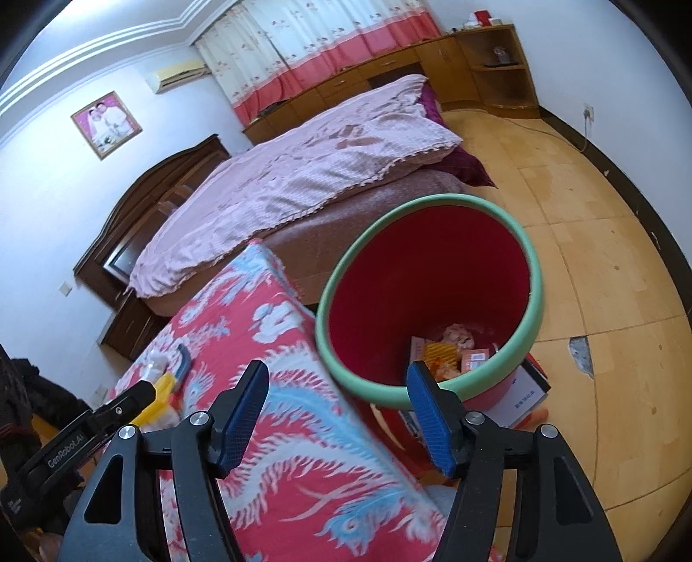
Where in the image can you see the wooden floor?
(606, 259)

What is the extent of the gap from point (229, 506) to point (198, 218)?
5.359 ft

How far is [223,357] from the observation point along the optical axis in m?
0.301

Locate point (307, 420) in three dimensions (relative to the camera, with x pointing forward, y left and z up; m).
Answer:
(0.190, 0.025, -0.096)

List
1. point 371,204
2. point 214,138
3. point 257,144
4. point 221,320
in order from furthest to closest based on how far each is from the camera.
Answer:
point 257,144, point 214,138, point 371,204, point 221,320

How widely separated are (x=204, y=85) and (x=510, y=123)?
3348 millimetres

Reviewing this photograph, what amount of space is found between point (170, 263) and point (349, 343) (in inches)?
48.50

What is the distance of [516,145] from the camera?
3.907 feet

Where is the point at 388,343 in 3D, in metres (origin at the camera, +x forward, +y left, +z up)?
(0.416, -0.076, -0.075)

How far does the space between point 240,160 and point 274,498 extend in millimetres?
2613

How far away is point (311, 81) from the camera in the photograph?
234.1 cm

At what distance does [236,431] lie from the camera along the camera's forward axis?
7.4cm

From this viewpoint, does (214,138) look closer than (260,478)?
No

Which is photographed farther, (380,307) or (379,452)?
(380,307)

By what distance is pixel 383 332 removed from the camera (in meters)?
0.406

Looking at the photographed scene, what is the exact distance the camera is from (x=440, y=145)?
48.8 cm

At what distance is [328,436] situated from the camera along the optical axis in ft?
0.566

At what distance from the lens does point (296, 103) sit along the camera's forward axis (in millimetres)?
2419
